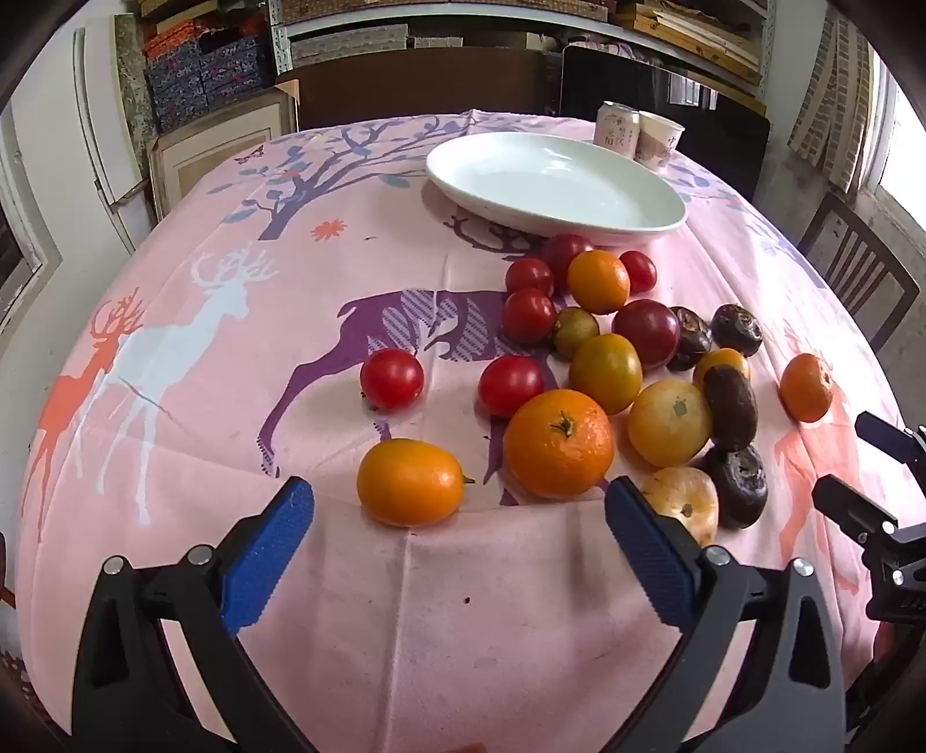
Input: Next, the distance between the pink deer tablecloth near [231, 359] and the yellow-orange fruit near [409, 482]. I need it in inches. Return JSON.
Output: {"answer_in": 5.9}
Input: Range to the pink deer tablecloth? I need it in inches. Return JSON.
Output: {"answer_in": 7.4}
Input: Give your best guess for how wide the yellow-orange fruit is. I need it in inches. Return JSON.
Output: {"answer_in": 1.6}
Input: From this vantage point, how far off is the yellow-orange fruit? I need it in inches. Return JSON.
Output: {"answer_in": 4.7}
